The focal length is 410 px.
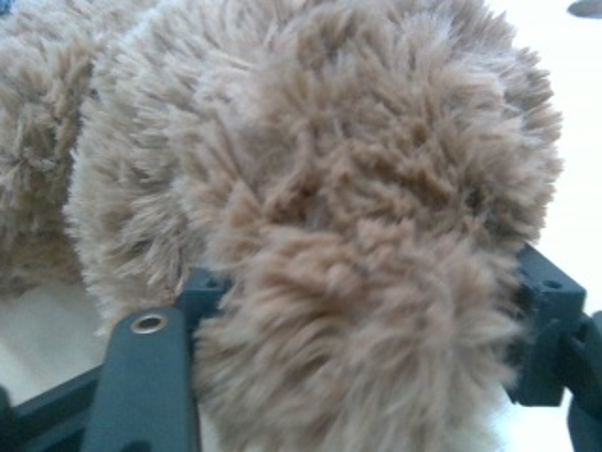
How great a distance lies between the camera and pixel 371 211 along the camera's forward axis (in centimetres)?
7.7

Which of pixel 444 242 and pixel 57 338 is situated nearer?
pixel 444 242

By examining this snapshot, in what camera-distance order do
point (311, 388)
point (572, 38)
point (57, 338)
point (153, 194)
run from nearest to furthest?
point (311, 388) → point (153, 194) → point (57, 338) → point (572, 38)

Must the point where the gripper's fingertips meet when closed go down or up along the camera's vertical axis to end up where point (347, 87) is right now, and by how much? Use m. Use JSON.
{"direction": "up", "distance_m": 0.035}

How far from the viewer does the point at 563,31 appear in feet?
0.90

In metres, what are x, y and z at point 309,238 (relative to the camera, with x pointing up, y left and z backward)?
(-0.002, -0.002, -0.077)

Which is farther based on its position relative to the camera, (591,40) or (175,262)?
(591,40)

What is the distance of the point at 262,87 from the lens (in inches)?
3.44

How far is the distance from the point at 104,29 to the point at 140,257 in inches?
3.70

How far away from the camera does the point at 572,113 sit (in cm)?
20.5

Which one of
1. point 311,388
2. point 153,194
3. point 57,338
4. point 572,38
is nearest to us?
point 311,388

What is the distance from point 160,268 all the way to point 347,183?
4.8cm

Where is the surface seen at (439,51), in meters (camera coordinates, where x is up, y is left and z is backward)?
(0.036, -0.028, -0.082)

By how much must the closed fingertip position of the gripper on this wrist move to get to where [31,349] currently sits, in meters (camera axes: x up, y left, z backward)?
(-0.049, 0.137, -0.079)

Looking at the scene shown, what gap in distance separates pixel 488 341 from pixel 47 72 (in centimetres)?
15.6

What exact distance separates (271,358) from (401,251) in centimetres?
3.0

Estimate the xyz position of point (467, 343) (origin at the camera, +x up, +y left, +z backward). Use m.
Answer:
(-0.021, -0.029, -0.070)

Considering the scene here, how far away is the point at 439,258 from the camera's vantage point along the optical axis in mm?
73

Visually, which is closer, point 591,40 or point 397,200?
point 397,200

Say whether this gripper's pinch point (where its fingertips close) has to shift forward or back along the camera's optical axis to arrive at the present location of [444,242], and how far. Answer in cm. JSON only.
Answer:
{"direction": "back", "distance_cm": 3.7}

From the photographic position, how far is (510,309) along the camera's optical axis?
0.07 m

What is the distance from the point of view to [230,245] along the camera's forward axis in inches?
3.25

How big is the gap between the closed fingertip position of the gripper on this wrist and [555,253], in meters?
0.09

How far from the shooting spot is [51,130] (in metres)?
0.14

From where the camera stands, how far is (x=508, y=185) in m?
0.08

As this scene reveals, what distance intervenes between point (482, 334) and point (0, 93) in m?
0.16
